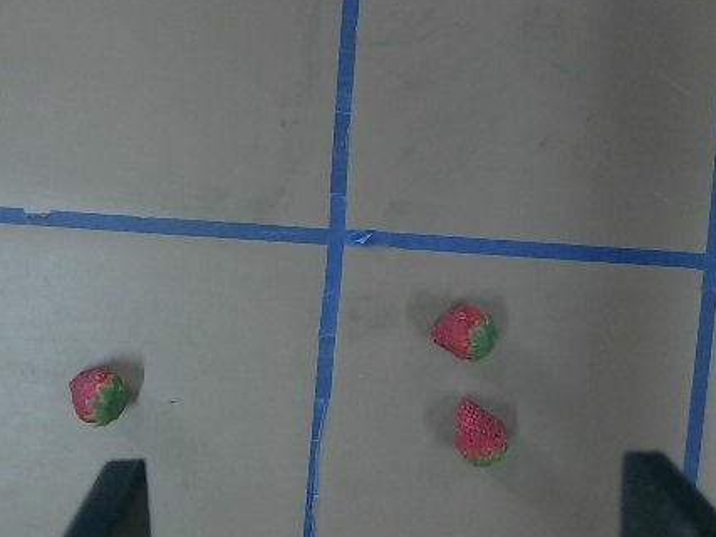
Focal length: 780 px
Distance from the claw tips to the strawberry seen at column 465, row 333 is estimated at 12.1 inches.
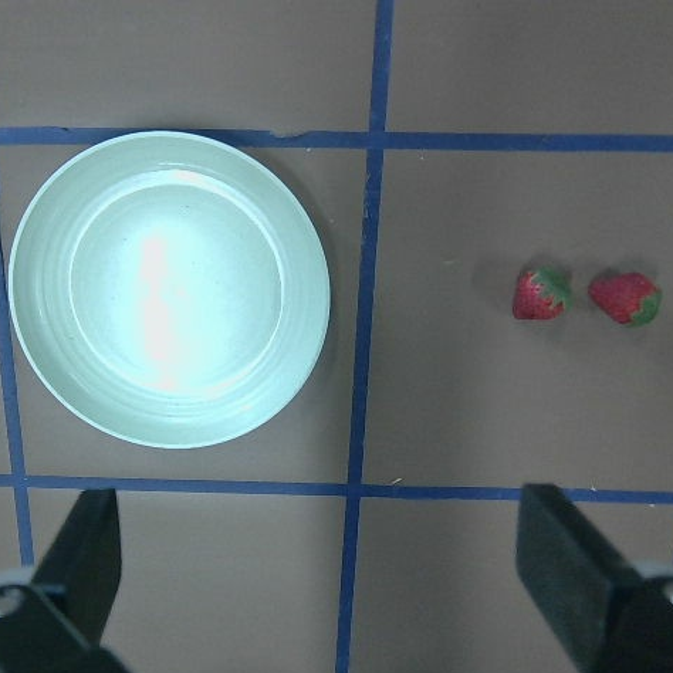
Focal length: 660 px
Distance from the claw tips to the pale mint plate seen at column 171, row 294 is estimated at 11.1 inches.
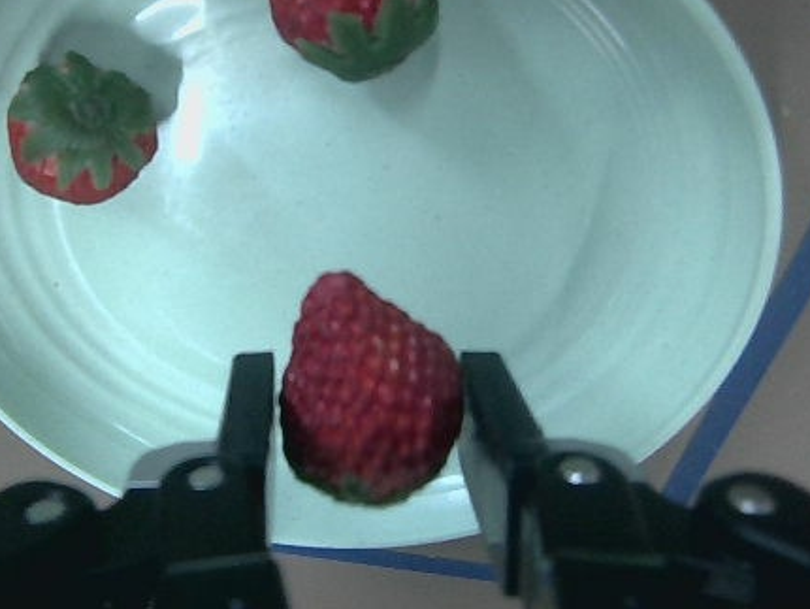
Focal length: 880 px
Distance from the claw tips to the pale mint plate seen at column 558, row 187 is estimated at 3.0 inches.
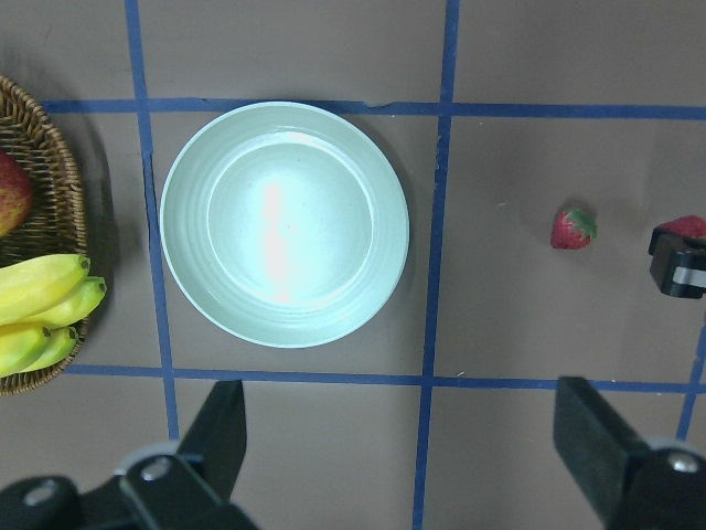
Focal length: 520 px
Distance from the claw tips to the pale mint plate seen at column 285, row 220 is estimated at 11.2 inches.
